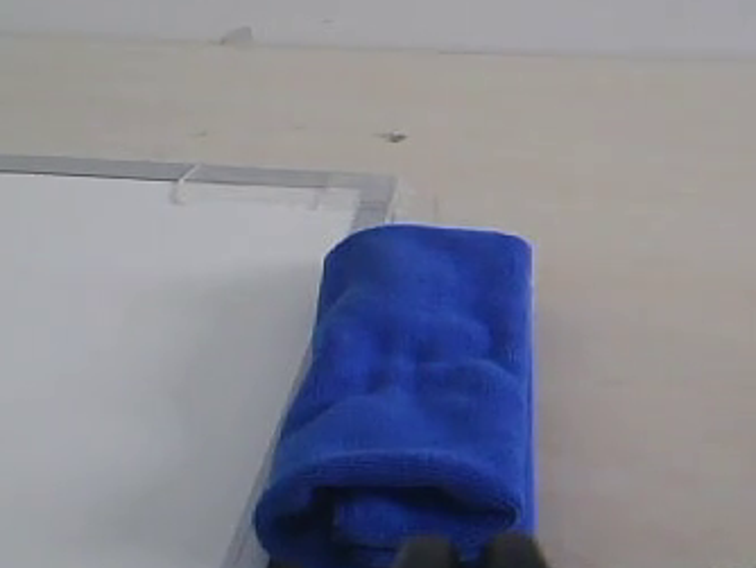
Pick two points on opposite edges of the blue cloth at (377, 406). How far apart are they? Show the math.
True span ≈ 8.1 cm
Edge pixels: (288, 406), (535, 406)
Span in the image = 535 - 288 = 247 px
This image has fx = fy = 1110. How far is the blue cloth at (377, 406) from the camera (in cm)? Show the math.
Distance from the camera = focal length · true span / span in the image = 1110 · 8.1 / 247 = 36.4 cm
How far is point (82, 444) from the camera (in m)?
0.386
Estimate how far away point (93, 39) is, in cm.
69.0
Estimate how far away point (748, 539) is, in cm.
35.0
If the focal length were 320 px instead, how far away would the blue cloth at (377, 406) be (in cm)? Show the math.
Distance from the camera = focal length · true span / span in the image = 320 · 8.1 / 247 = 10.5 cm
